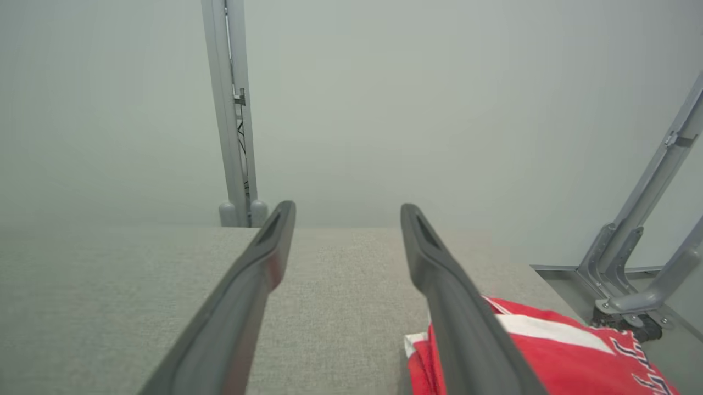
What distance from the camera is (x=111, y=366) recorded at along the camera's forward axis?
184mm

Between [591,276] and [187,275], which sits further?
[591,276]

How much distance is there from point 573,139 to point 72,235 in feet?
3.179

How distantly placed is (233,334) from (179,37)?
0.588m

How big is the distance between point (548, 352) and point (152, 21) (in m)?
0.694

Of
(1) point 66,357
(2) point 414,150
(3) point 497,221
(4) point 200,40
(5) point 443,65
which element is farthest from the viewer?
(3) point 497,221

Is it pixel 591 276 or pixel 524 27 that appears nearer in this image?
pixel 524 27

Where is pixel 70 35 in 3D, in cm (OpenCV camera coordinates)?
(-49.9, -28.2, 45.2)

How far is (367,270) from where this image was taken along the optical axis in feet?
0.997

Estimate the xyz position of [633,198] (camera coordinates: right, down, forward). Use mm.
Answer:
(830, 17, 739)

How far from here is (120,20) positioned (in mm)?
451

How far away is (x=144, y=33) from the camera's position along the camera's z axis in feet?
1.523

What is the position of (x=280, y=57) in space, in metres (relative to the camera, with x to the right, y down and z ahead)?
(-0.130, -0.261, 0.511)

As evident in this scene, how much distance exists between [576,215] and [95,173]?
48.41 inches

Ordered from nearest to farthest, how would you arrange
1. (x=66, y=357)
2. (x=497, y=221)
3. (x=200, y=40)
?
(x=66, y=357) → (x=200, y=40) → (x=497, y=221)

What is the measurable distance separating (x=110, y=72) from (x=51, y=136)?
203mm

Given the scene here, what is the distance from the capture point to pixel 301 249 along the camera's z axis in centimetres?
33.1

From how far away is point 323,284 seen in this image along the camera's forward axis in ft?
0.909

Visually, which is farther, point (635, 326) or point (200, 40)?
point (635, 326)

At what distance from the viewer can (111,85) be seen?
495mm

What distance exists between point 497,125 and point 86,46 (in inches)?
32.87

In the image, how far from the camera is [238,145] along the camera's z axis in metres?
0.583

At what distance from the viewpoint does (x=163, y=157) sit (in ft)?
1.859
